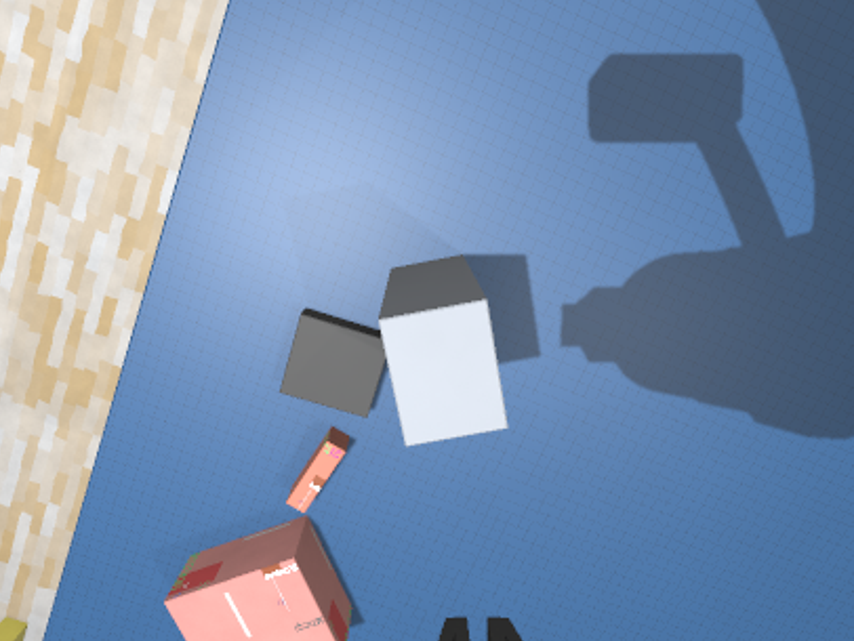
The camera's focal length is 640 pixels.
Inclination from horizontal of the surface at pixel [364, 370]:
0°
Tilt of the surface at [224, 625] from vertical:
90°
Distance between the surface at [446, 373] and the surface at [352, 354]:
152 millimeters
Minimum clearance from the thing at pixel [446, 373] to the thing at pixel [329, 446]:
76 millimeters
